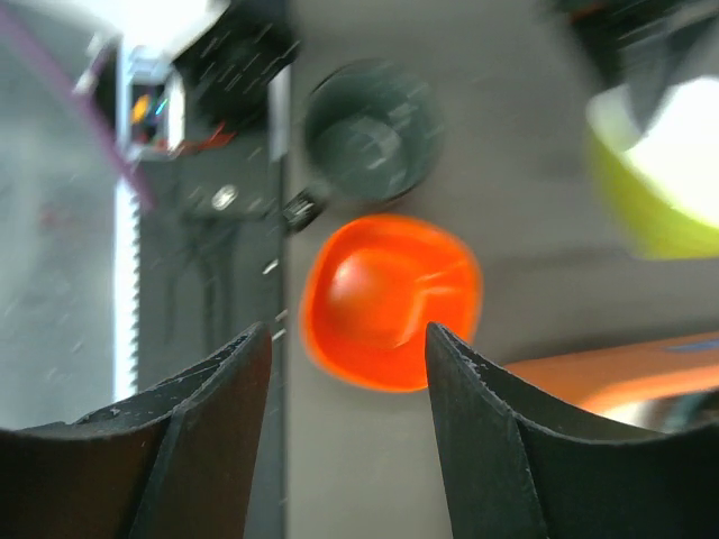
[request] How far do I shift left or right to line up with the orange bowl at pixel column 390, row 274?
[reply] Looks like 2.9 centimetres right.
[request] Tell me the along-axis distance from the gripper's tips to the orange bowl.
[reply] Close to 15.0 centimetres.
